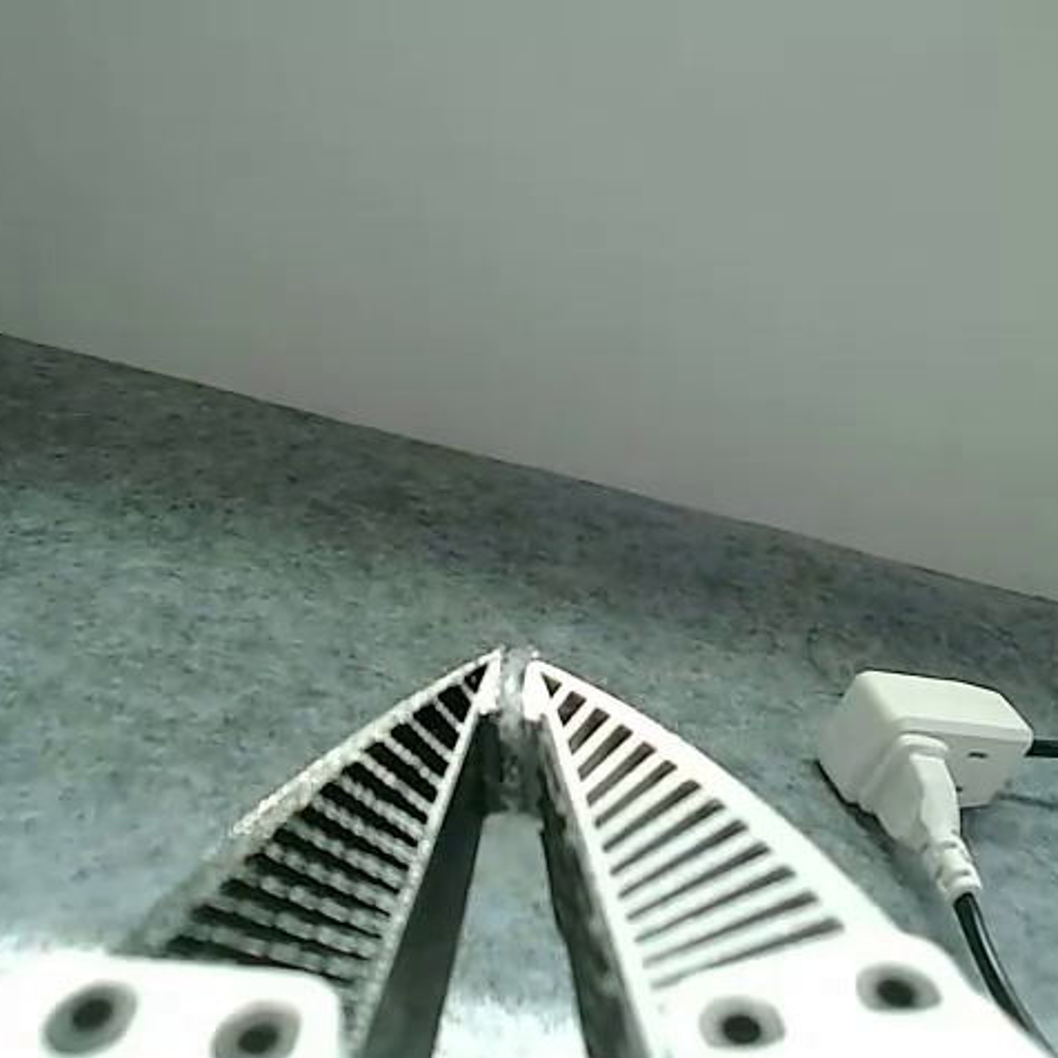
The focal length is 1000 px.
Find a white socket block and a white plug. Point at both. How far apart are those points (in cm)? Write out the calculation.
White socket block: pixel (974, 721), depth ≈ 24.4 cm
White plug: pixel (914, 750), depth ≈ 23.1 cm
Offset across the image ≈ 1.9 cm
Depth offset = 24.4 - 23.1 = 1.3 cm
Straight-line distance = √(offset across the image² + depth offset²) = √(1.9² + 1.3²) = 2.3 cm
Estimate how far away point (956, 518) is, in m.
0.402
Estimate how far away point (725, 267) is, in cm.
34.6
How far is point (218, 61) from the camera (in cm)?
30.1
